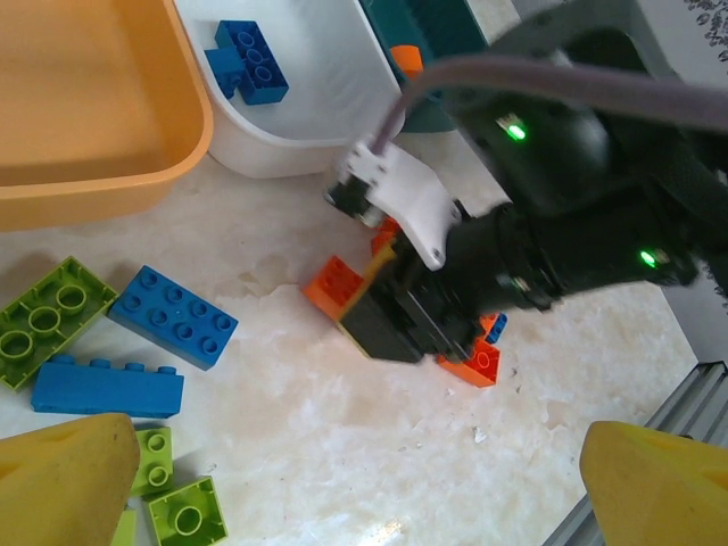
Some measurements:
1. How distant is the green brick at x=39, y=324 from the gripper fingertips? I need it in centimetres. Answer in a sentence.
The green brick at x=39, y=324 sits 20.6 centimetres from the gripper's fingertips.
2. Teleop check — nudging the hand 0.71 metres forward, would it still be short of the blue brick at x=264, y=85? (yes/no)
No
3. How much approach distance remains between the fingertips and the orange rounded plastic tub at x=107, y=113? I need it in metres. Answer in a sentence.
Looking down the gripper's axis, the fingertips are behind the orange rounded plastic tub at x=107, y=113 by 0.238 metres.
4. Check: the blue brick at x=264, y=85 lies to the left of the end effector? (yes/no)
Yes
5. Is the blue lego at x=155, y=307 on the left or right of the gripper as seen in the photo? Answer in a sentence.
For alignment with the blue lego at x=155, y=307, the direction of travel is left.
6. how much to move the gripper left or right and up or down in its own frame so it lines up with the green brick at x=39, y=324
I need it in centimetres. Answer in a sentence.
To line the gripper up with the green brick at x=39, y=324 in its own frame, it should move 16.1 centimetres left and 4.7 centimetres down.
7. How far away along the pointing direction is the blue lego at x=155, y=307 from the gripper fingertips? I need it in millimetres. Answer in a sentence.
Along the gripper's pointing direction, the blue lego at x=155, y=307 lies ahead of the fingertips by 146 millimetres.
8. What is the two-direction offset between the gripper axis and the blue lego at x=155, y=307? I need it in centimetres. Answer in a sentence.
To line the gripper up with the blue lego at x=155, y=307 in its own frame, it should move 11.4 centimetres left and 5.3 centimetres down.
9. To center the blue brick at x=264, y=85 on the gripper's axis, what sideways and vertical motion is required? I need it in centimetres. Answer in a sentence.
The sideways and vertical offset from the gripper's axis to the blue brick at x=264, y=85 is 7.5 centimetres left and 5.3 centimetres up.
